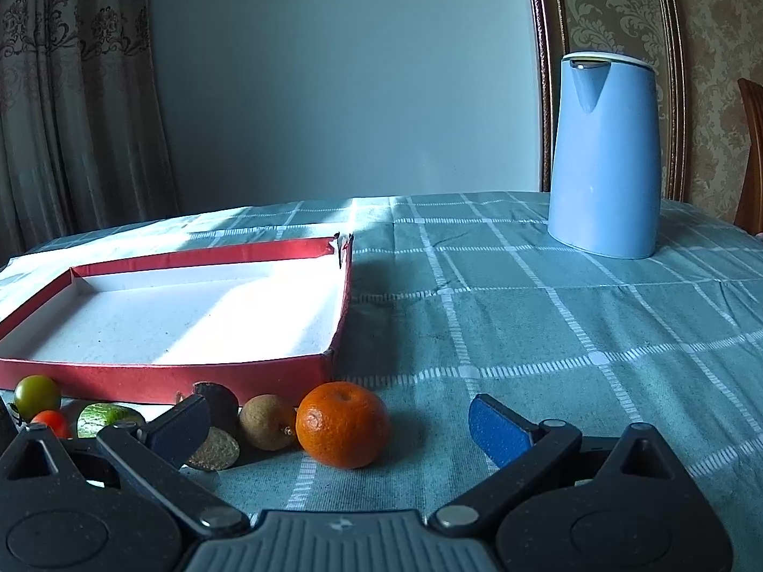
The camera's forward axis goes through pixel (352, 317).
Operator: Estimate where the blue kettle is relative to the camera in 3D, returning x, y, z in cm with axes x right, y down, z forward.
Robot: (28.5, -15.8, 34.4)
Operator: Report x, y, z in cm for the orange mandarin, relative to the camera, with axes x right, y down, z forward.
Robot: (0.1, 5.2, 16.8)
